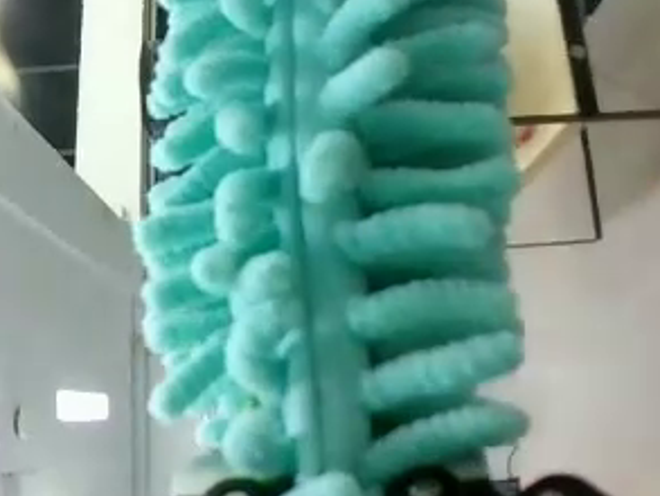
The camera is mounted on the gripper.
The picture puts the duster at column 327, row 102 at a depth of 121 mm.
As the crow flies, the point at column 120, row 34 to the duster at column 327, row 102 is 5177 mm.
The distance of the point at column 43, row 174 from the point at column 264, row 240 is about 3931 mm.
